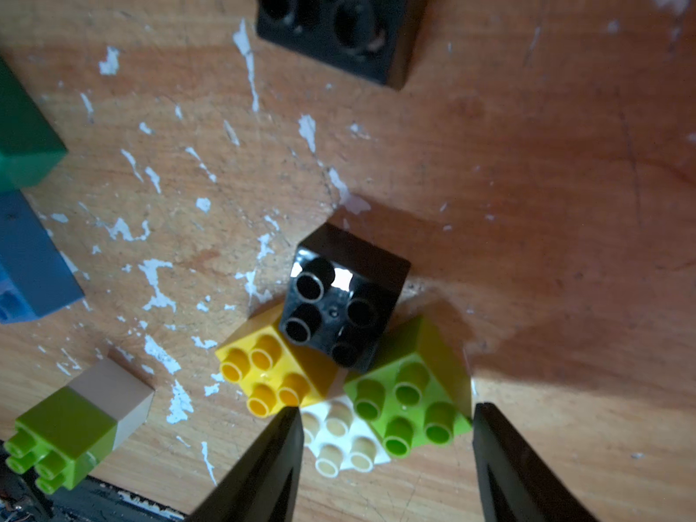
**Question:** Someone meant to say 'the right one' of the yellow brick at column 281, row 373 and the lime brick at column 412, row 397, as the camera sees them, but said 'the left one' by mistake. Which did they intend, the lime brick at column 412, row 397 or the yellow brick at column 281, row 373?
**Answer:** the lime brick

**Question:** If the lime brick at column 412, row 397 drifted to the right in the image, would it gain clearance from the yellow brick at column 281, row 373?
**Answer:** yes

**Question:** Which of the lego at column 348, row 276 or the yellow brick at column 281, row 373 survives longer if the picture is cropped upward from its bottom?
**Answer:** the lego

